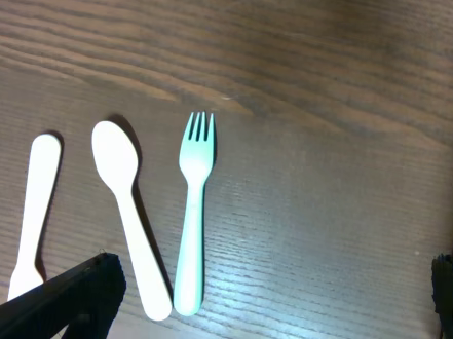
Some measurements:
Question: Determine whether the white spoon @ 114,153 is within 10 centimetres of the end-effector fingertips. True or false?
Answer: False.

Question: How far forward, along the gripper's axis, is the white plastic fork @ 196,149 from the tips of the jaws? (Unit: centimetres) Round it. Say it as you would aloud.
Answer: Sixteen centimetres.

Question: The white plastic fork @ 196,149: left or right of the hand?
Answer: Left.

